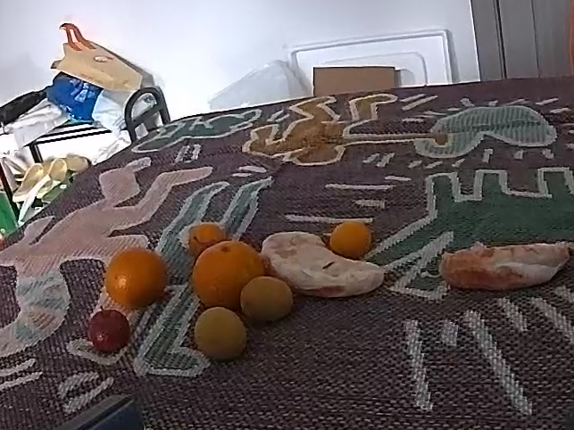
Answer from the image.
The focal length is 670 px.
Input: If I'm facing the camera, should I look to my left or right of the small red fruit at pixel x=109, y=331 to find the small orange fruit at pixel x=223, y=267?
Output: left
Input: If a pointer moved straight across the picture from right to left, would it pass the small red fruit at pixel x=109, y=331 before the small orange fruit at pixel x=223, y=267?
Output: no
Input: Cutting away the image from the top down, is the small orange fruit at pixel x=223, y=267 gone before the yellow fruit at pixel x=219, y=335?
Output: yes
